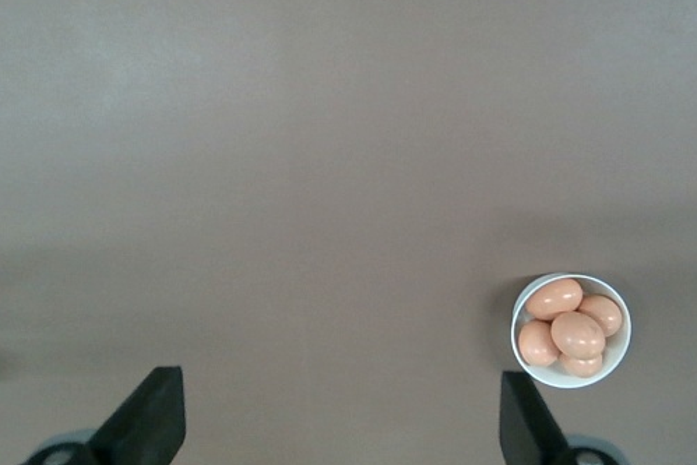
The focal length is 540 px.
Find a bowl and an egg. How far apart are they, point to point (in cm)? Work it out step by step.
Bowl: pixel (551, 374), depth ~ 53.9 cm
Egg: pixel (560, 295), depth ~ 53.5 cm
Offset across the image ~ 8.1 cm
Depth offset = 53.9 - 53.5 = 0.4 cm
Distance = sqrt(offset across the image**2 + depth offset**2) = sqrt(8.1**2 + 0.4**2) = 8.1 cm
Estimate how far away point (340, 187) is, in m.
0.564
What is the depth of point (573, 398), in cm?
58.7
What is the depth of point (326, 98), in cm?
55.2
